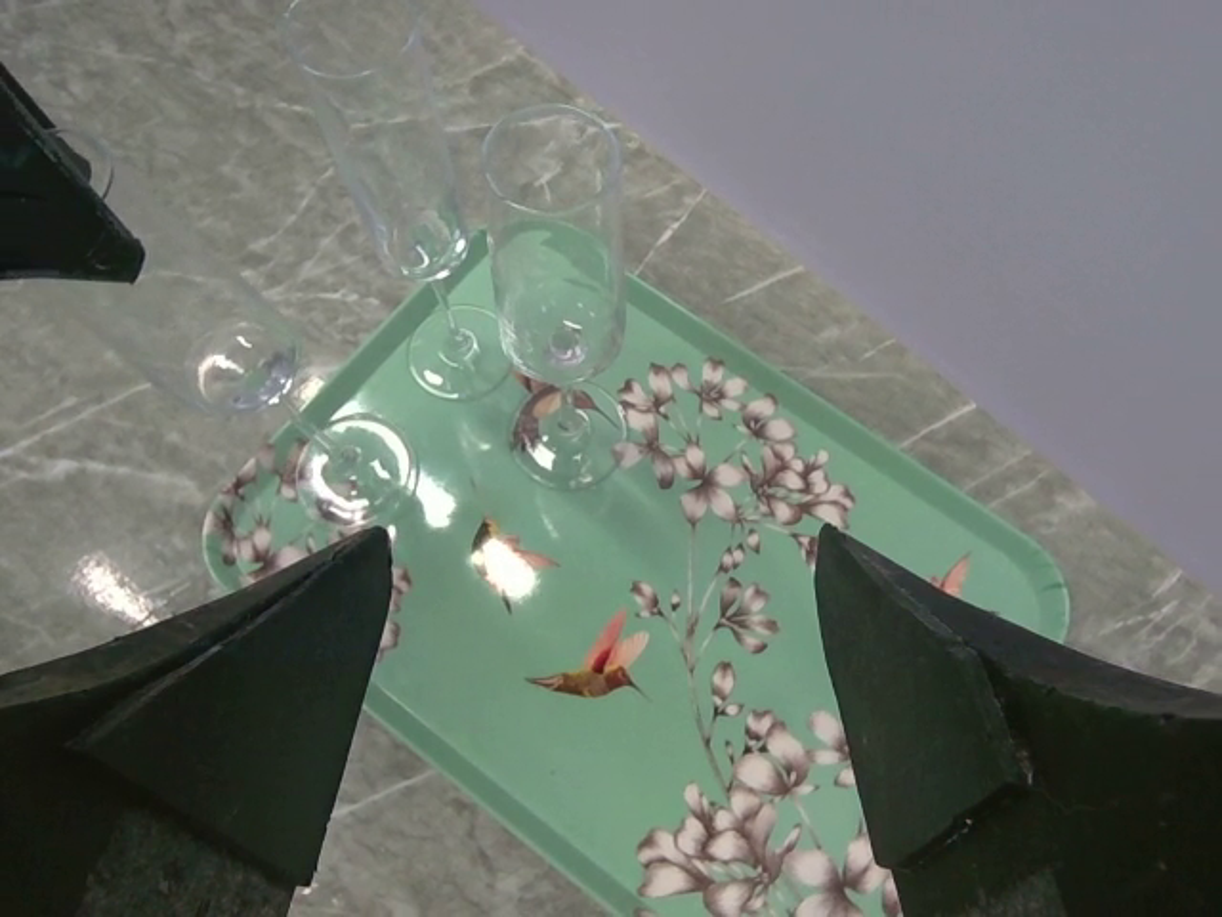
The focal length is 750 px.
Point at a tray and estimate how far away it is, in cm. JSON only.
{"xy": [680, 793], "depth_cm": 40.8}
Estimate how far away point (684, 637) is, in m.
0.436
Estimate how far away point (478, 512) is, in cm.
45.5
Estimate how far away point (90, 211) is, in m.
0.217
